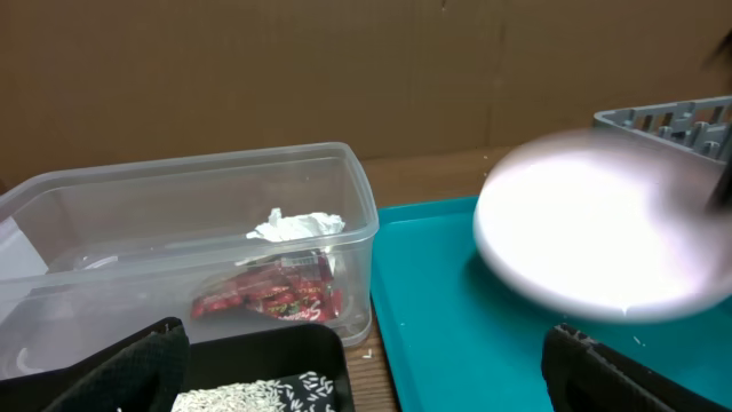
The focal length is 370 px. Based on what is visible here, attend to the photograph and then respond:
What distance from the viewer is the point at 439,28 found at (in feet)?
1.789

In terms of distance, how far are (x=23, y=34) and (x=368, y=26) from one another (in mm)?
454

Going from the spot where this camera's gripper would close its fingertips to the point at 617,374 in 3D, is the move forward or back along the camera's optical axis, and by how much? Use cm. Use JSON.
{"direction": "back", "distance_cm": 2.6}

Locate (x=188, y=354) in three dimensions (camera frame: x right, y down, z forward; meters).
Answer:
(-0.047, 0.039, 0.098)

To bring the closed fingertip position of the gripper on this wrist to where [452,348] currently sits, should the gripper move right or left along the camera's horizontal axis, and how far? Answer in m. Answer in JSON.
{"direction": "right", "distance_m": 0.068}

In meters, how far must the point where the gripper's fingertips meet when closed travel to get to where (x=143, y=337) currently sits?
0.050

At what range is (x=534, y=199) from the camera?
333 mm

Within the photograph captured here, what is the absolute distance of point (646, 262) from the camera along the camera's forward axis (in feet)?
0.887

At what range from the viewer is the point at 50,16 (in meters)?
0.474

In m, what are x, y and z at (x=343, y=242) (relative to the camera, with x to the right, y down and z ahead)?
(-0.016, 0.023, 0.248)

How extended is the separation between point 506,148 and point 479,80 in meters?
0.130

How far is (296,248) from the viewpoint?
0.797 feet

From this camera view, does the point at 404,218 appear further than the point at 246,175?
Yes

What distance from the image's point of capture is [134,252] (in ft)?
1.341

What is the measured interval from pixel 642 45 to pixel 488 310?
57.9cm

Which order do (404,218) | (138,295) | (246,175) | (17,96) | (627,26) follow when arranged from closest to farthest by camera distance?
(138,295) → (246,175) → (404,218) → (17,96) → (627,26)

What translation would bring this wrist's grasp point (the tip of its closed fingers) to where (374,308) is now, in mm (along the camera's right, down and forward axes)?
(7, 55, 231)

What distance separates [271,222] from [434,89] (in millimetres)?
357

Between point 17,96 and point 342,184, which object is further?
point 17,96

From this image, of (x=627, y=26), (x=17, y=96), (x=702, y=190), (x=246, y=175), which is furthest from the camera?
(x=627, y=26)

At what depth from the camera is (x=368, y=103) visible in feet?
1.918

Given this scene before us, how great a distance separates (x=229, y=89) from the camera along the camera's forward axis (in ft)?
1.791

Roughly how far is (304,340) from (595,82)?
2.118ft

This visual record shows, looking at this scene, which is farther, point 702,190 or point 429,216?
point 429,216

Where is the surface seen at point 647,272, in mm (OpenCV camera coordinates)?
(201, 47, 263)

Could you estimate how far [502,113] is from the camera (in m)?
0.629

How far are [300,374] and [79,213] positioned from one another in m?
0.294
